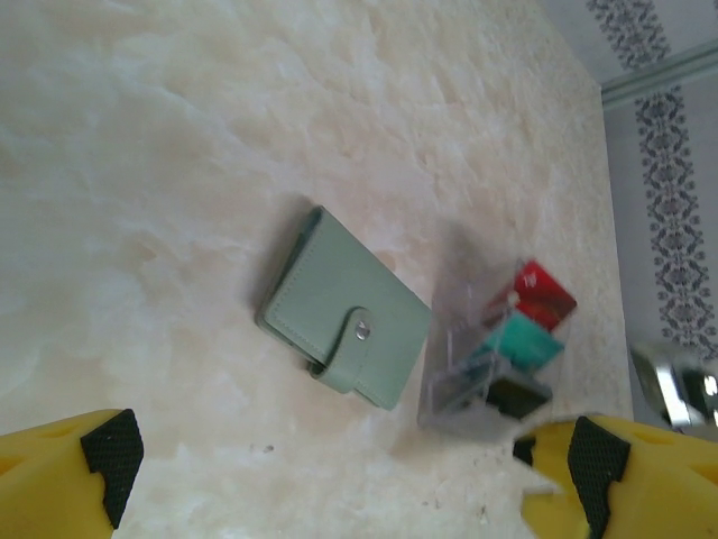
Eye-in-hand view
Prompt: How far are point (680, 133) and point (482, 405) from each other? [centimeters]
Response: Estimated: 72.4 cm.

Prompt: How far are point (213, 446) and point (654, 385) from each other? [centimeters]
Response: Estimated: 24.3 cm.

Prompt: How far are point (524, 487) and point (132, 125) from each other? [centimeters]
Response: Estimated: 40.9 cm.

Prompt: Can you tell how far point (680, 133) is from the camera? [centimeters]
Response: It's 74.3 cm away.

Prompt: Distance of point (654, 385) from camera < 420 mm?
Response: Yes.

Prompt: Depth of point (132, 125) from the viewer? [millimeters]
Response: Depth: 188 mm.

